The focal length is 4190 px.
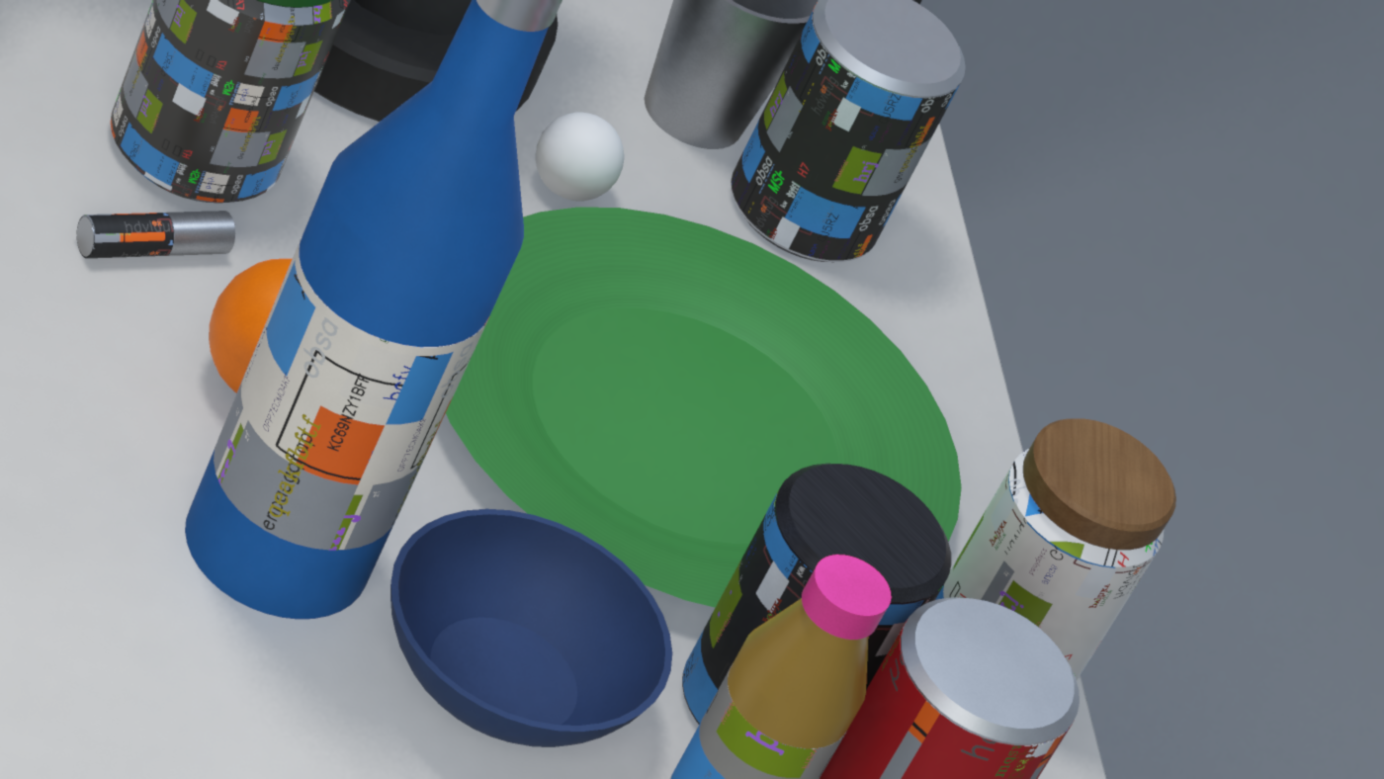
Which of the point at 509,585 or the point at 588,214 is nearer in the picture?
the point at 509,585

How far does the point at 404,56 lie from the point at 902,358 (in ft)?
0.85

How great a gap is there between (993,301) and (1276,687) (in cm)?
42.6

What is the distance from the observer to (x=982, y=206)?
11.565 feet

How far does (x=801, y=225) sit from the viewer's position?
1.91 m

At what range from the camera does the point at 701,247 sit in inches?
73.90

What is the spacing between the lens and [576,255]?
184.4cm

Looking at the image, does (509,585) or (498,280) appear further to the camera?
(509,585)

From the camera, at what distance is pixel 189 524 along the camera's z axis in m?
1.64

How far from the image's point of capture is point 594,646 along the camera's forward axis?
1.67 meters

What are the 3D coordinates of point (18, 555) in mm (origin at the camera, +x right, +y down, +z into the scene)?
(-258, 63, 1604)

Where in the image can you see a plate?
(683, 391)

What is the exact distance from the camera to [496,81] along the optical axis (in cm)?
148.8

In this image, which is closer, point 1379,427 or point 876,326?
point 876,326

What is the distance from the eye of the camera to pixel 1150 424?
339.1 cm

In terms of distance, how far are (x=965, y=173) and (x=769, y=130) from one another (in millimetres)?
1662

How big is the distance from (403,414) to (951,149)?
80.30 inches

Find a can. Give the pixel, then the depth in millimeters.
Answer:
(846, 127), 1870 millimeters

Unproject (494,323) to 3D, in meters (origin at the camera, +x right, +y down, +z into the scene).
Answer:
(-0.084, -0.028, 1.791)
